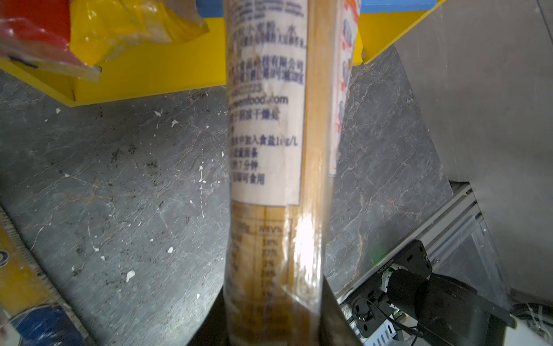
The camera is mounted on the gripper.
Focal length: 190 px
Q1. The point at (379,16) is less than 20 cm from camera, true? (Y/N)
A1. N

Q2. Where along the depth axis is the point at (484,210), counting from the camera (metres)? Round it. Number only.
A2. 0.47

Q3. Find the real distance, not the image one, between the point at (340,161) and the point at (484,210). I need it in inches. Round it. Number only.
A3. 16

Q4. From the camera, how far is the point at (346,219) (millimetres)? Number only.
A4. 359

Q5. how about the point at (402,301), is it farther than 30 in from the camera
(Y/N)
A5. N

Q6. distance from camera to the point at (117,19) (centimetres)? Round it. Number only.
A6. 13

